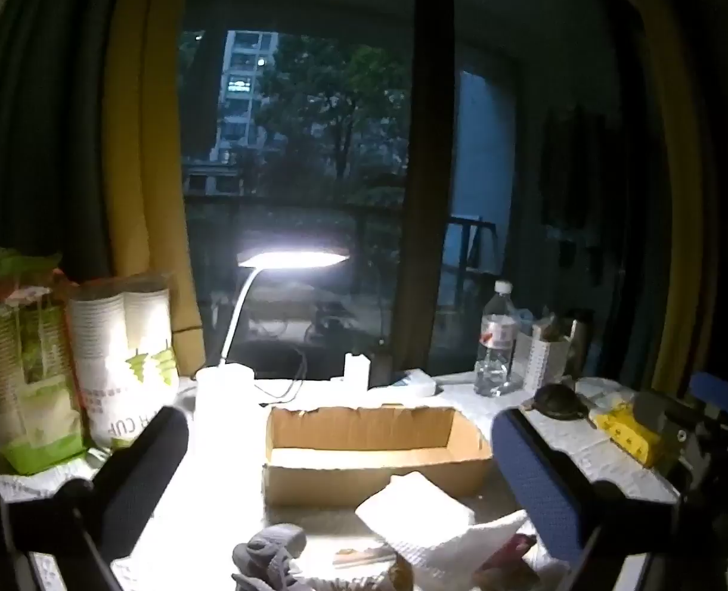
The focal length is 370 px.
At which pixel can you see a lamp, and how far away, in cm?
(288, 260), 39.3 cm

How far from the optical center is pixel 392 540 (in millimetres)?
264

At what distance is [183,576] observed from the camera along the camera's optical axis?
0.721ft

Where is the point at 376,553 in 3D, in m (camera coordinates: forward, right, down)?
(0.261, 0.015, 0.224)

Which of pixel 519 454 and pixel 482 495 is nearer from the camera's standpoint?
pixel 519 454

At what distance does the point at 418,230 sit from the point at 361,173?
6.52 inches

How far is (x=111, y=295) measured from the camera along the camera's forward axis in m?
0.336

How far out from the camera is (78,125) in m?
0.368

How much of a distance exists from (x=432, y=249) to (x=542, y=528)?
69.9 centimetres

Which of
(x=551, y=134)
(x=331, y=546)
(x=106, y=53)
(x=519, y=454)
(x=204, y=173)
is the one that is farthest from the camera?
(x=551, y=134)

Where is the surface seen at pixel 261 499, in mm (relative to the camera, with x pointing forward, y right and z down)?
(349, -111, 227)

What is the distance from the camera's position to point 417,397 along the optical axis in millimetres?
646

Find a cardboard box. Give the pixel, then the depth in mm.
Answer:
[375,454], 462 mm

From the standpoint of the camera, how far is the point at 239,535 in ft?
0.948

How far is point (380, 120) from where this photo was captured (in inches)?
28.01

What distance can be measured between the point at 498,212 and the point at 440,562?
0.763m

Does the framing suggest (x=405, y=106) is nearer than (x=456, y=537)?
No

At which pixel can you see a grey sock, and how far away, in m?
(273, 585), 0.223 m

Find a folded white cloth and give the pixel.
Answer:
(417, 504)

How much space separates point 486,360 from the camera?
664 mm

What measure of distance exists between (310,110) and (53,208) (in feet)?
1.670
